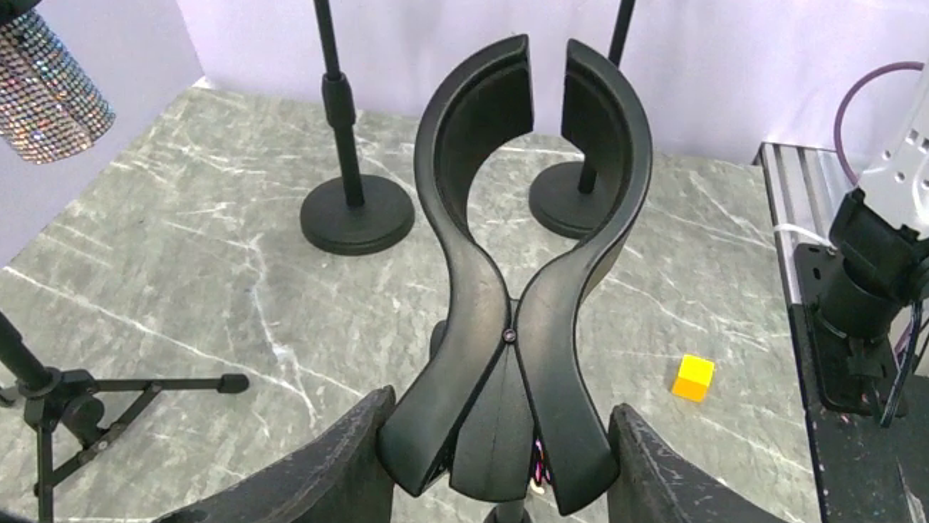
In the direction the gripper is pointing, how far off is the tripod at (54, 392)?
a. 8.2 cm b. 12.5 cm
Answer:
b
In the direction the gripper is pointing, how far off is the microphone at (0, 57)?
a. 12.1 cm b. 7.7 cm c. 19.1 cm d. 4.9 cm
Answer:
a
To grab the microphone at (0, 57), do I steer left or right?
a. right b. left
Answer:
b
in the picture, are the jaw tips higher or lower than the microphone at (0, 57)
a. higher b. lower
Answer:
b
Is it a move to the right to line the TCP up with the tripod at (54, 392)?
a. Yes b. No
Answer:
b
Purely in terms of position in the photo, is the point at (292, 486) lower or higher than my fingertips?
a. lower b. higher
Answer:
a
